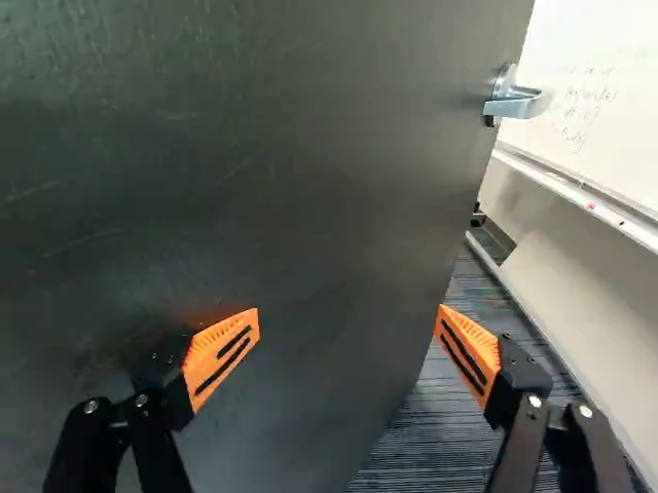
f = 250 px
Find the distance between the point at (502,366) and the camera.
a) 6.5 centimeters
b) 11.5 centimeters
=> b
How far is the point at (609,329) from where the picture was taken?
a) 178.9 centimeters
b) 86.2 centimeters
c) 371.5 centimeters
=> b
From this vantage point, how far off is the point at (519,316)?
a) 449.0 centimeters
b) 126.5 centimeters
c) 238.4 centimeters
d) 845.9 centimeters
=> b
